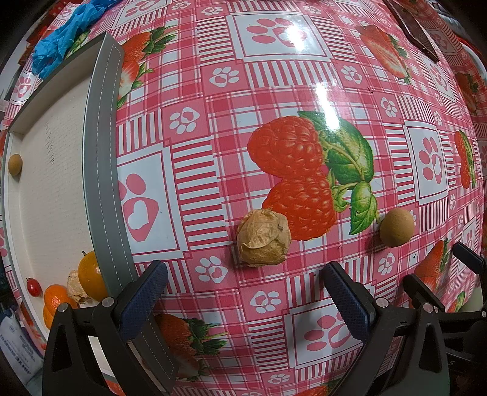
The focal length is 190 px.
Which side of the image would the smooth brown round fruit near (396, 231) move toward on its way to the wrinkled tan fruit near (262, 233), the left or the right?
A. left
B. right
Answer:
A
In terms of width, is the wrinkled tan fruit near (262, 233) smaller than 1.6 centimetres?
A. No
B. Yes
Answer:
A
